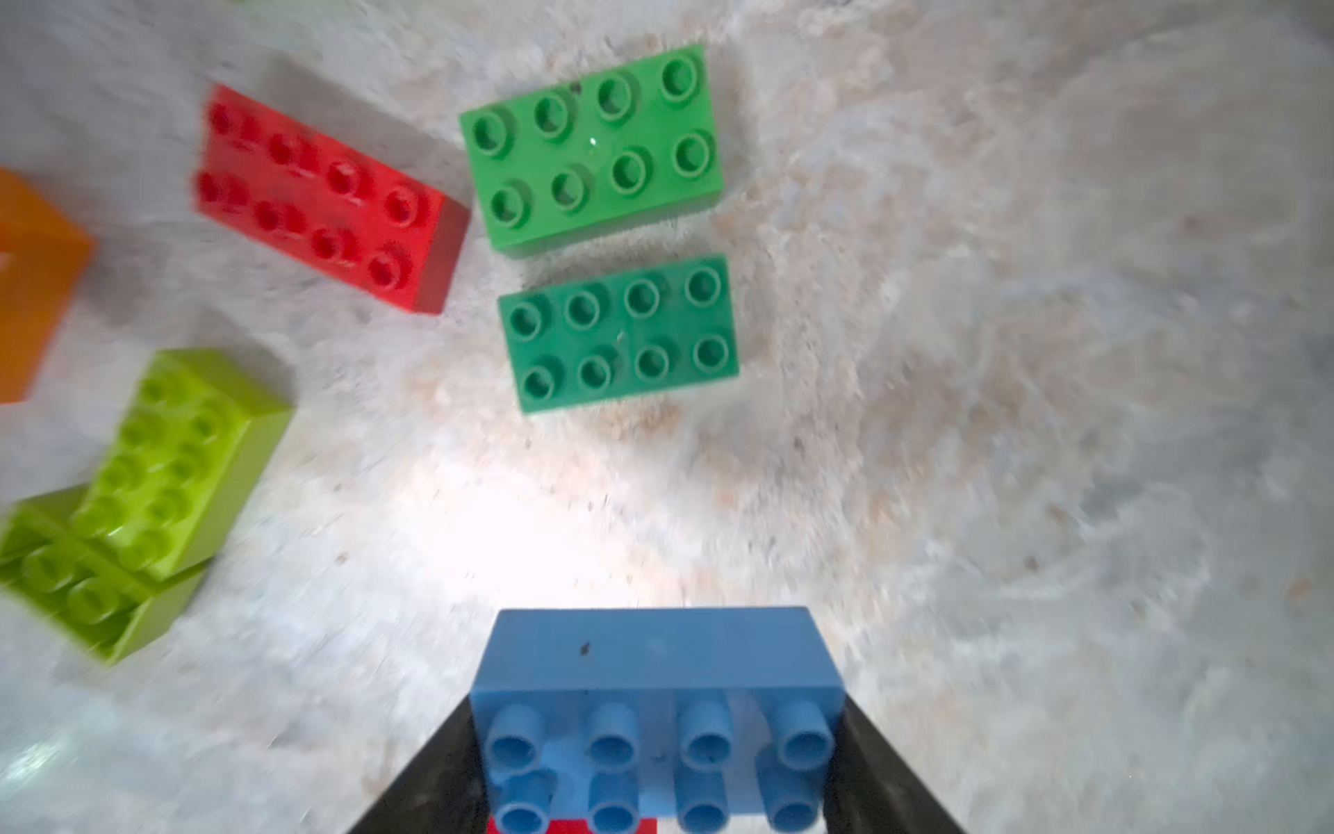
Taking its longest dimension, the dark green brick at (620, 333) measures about 3 inches.
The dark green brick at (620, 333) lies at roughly 5 inches from the camera.
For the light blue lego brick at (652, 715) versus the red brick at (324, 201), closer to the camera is the light blue lego brick.
